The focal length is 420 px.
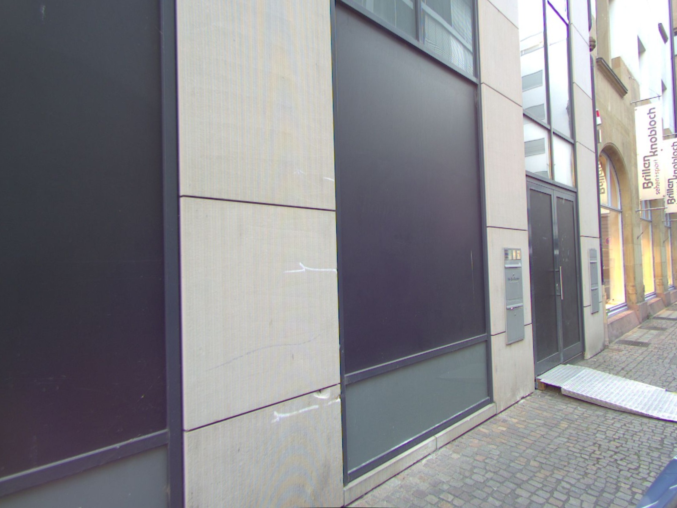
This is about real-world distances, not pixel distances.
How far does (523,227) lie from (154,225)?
3.91m

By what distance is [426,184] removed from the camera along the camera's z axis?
3300 millimetres

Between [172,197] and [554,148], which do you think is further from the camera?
[554,148]

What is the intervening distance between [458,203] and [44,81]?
299cm

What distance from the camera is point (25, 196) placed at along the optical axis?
1.55 meters

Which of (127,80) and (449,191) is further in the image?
(449,191)

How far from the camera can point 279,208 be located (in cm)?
229

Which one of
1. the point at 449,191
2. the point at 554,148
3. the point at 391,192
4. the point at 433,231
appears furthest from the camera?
the point at 554,148

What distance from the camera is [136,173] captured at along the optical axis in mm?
1793

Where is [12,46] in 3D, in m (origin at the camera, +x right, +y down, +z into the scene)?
(-1.15, -0.71, 1.51)

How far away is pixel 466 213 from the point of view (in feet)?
12.2

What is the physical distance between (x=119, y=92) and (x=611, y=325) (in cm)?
825

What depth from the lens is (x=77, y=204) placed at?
164 cm

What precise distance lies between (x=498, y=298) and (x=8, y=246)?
3740mm

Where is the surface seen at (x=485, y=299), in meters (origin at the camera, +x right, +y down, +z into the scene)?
(1.41, 0.41, 3.97)

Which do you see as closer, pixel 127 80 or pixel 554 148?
pixel 127 80

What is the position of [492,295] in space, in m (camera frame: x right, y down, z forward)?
(1.49, 0.38, 4.01)

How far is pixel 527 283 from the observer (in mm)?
4560

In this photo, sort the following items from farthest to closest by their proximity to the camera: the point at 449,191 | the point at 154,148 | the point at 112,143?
the point at 449,191 > the point at 154,148 > the point at 112,143

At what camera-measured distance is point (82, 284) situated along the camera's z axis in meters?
1.62

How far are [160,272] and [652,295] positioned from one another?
13.3 metres

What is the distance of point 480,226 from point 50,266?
3386mm

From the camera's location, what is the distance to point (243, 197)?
2.13 m
